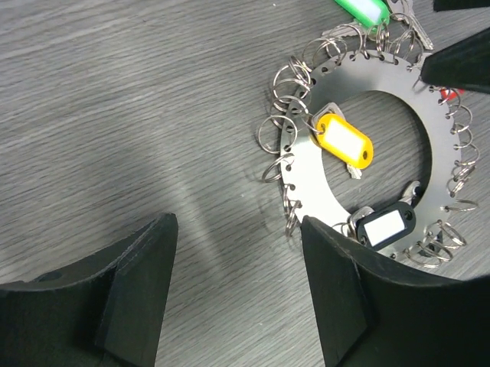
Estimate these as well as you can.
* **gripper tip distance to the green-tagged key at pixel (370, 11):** 16 centimeters
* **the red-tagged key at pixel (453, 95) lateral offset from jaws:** right by 16 centimeters
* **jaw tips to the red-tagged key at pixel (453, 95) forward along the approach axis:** 11 centimeters
